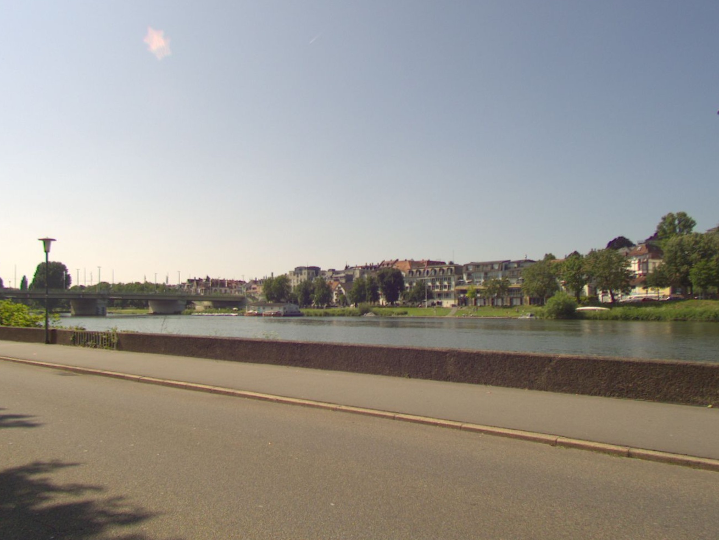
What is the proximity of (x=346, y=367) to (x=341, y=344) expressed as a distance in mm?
595

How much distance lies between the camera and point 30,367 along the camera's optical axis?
14.0 meters

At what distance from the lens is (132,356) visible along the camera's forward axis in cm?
1595

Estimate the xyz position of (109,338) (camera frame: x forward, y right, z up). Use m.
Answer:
(17.07, -8.13, -2.15)

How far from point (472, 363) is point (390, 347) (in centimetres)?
176

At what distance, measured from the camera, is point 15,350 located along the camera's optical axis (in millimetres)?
18263

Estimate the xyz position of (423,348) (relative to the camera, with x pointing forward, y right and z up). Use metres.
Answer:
(10.83, 1.24, -1.50)

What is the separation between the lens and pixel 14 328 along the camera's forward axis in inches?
958

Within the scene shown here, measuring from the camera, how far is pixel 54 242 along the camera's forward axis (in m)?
20.2

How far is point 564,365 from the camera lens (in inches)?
353

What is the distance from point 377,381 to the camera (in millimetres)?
10380

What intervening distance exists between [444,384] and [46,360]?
11420 mm

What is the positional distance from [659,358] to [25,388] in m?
10.8

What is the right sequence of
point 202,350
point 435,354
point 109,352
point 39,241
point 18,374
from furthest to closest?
point 39,241
point 109,352
point 202,350
point 18,374
point 435,354

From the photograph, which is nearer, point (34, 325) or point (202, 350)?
point (202, 350)

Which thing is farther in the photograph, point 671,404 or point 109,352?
point 109,352

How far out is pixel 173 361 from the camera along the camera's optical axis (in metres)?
14.1

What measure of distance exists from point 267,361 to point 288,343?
815 mm

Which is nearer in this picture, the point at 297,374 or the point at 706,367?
the point at 706,367

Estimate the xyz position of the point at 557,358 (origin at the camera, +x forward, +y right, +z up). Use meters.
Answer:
(9.04, 3.13, -1.37)

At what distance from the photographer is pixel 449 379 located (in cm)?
1011

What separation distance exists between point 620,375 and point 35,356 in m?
15.7

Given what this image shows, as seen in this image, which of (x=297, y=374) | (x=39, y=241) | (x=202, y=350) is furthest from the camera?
(x=39, y=241)
